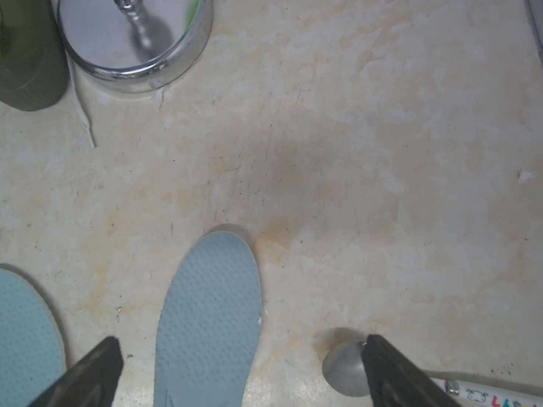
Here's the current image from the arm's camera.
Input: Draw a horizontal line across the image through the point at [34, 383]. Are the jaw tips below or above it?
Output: above
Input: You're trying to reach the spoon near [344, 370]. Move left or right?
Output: right
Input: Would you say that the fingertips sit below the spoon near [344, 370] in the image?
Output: no
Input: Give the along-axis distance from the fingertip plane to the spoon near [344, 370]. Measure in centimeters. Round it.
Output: approx. 4 cm
